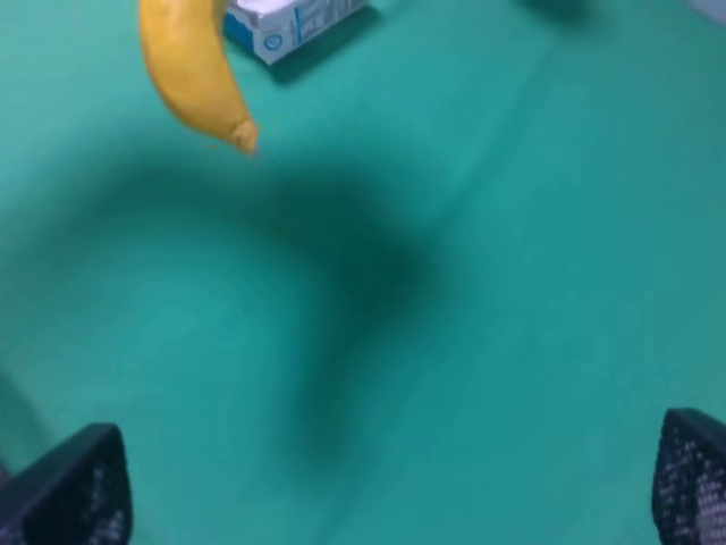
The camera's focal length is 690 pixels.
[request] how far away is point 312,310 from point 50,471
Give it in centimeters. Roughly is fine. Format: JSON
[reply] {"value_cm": 36}
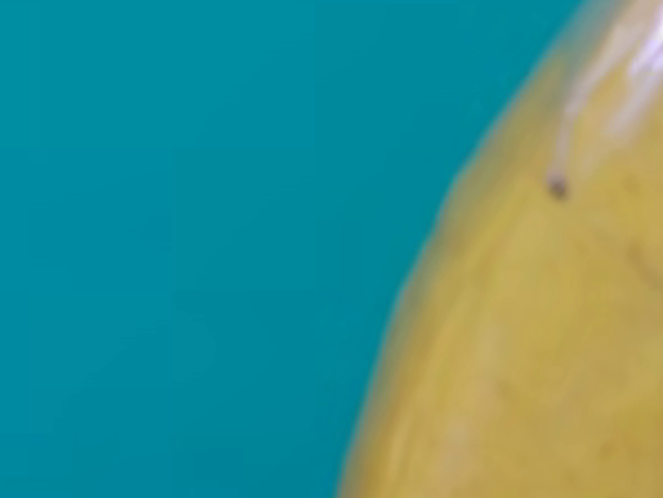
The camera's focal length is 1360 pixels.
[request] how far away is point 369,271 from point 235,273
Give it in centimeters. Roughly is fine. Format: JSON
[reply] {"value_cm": 3}
